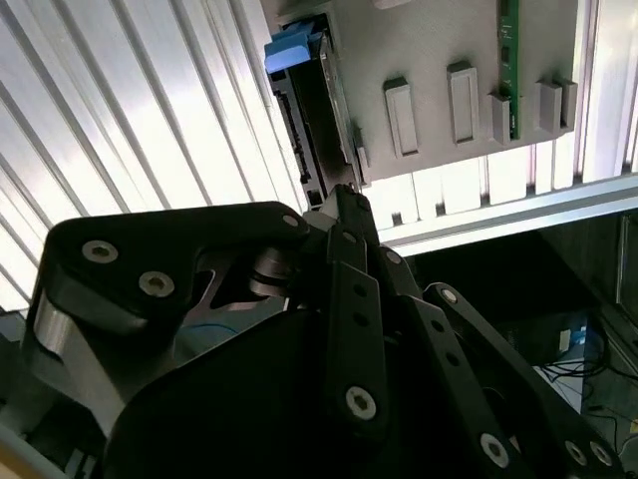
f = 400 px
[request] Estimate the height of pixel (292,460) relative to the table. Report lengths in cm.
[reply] 28.4
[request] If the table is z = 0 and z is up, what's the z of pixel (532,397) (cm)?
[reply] 25.8
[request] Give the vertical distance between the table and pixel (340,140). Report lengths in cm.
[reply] 15.4
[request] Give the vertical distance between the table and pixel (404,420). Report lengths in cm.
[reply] 27.2
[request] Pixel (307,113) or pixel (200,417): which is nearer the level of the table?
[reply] pixel (307,113)
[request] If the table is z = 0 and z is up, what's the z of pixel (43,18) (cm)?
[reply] 0.0
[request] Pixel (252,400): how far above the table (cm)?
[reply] 27.5
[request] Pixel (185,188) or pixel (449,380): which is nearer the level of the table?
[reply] pixel (185,188)
